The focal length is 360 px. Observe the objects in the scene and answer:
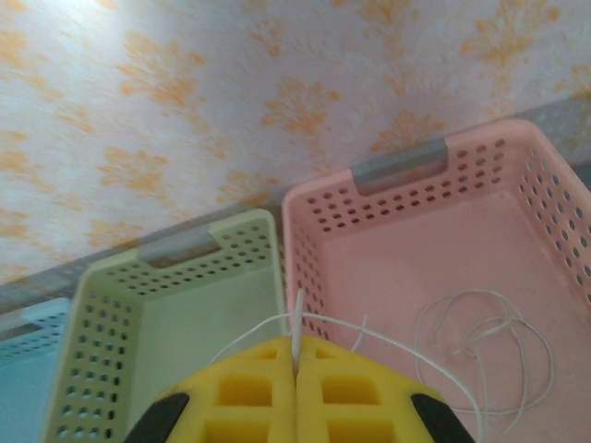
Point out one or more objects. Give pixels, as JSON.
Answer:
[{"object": "pale cable", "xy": [297, 318]}]

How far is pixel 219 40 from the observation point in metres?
0.214

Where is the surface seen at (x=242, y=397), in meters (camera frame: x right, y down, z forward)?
(-0.012, 0.036, 0.073)

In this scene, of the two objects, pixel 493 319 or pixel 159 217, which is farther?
pixel 159 217

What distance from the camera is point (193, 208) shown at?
1.096 ft

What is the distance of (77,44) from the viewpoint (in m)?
0.206

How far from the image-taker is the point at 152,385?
35.5cm

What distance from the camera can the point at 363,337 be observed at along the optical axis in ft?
1.025

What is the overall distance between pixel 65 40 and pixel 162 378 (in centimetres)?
30.3

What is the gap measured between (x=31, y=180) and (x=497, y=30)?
355 mm

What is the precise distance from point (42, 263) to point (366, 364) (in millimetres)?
412

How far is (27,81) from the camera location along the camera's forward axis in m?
0.219

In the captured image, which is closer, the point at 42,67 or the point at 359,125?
the point at 42,67

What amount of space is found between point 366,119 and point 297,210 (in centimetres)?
10.1

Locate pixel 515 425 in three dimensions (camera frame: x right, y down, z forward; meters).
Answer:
(0.150, 0.143, 0.248)

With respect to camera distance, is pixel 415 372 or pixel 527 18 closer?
pixel 527 18

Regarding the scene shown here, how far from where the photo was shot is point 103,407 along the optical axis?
0.327m

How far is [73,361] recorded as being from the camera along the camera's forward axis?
316mm
